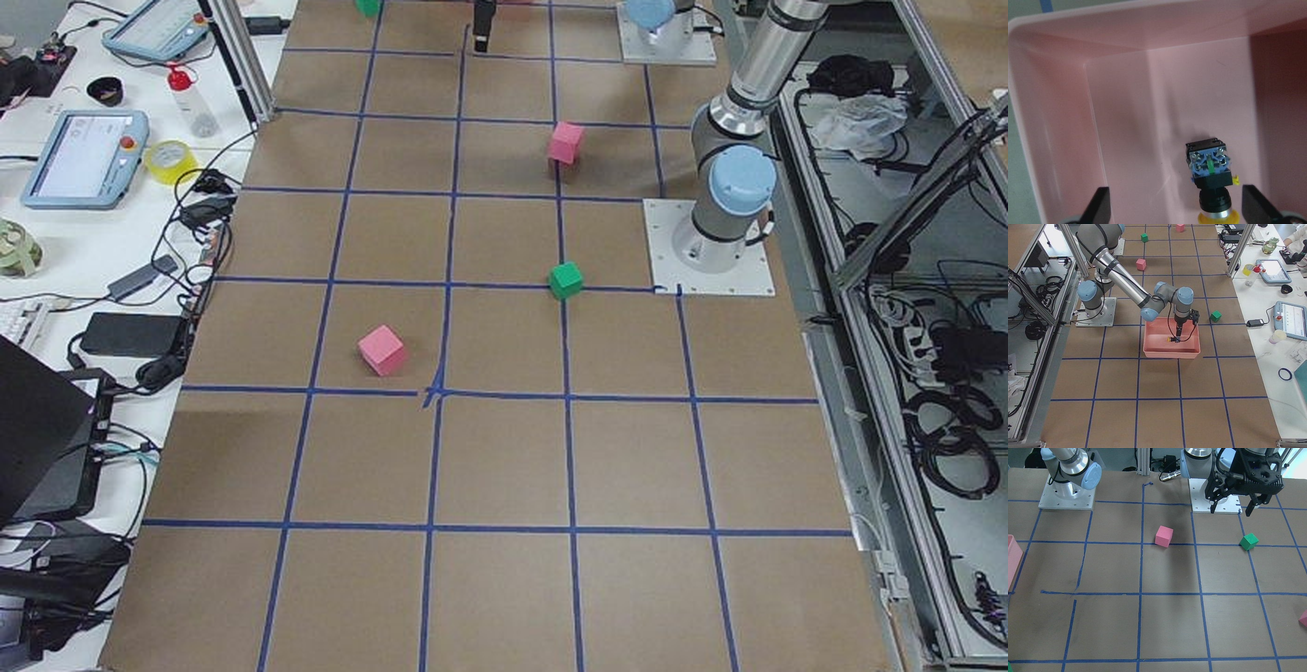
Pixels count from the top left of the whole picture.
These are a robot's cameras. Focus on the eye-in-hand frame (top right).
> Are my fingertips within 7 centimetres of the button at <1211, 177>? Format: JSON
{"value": true}
